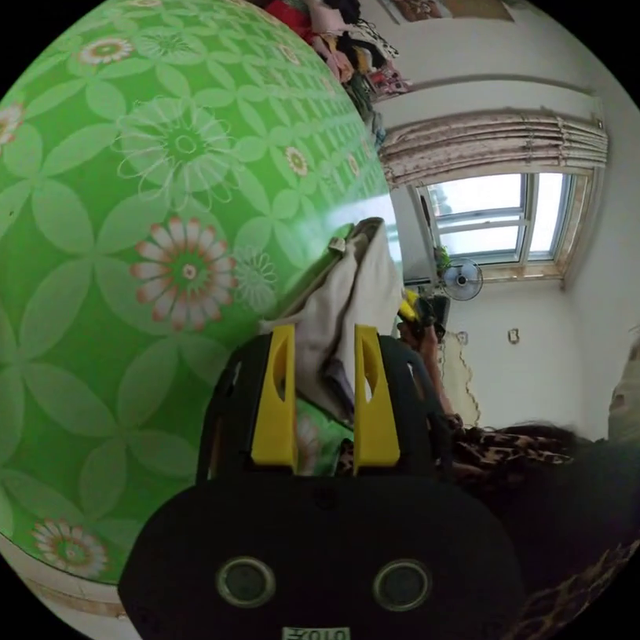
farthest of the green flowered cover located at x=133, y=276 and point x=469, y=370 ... point x=469, y=370
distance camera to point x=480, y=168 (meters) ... 1.7
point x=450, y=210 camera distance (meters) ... 2.9
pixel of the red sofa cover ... no red sofa cover in this image
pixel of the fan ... x=459, y=279
